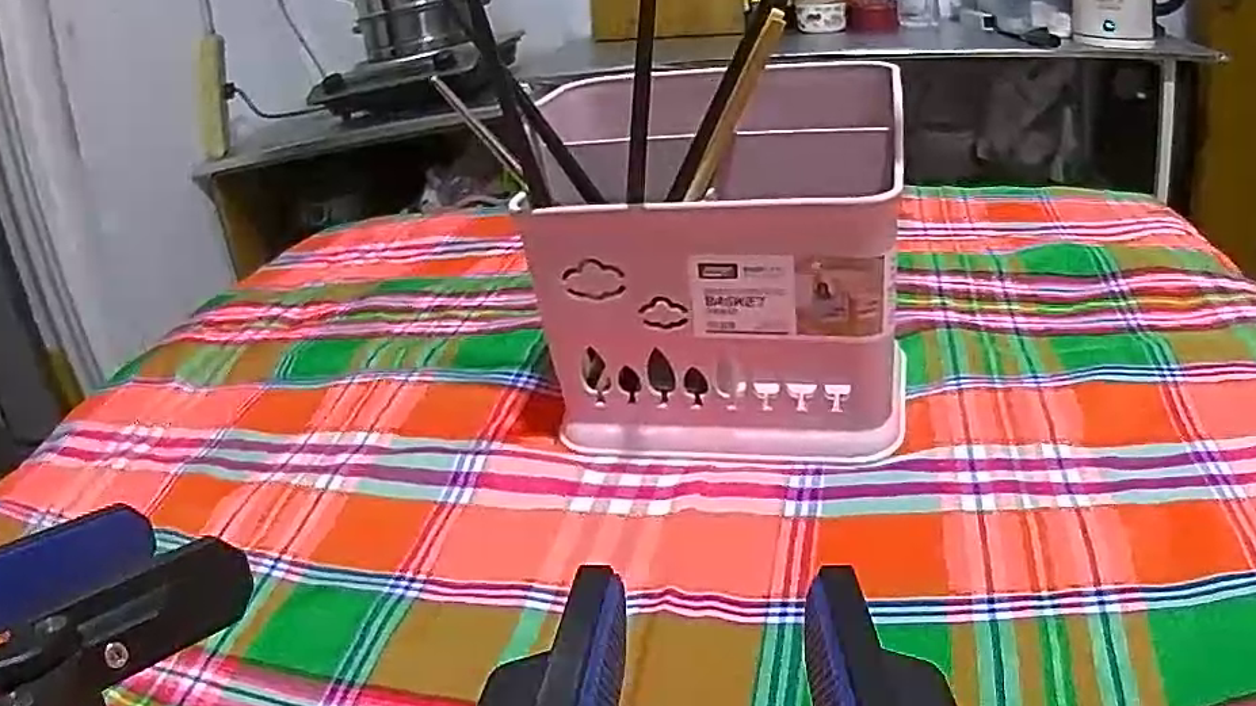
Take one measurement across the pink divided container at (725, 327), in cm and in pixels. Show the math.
True span: about 13.5 cm
Opposite edges: (529, 263), (893, 261)
Span in pixels = sqrt((893 - 529)^2 + (263 - 261)^2) = 364 px
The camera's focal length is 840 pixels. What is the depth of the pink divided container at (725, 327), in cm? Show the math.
Distance from the camera = focal length * true span / span in pixels = 840 * 13.5 / 364 = 31.2 cm
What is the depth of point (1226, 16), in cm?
115.4
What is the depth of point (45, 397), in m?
1.53
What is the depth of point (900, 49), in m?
1.19
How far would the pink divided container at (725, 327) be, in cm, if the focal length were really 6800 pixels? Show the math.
Distance from the camera = focal length * true span / span in pixels = 6800 * 13.5 / 364 = 252.2 cm
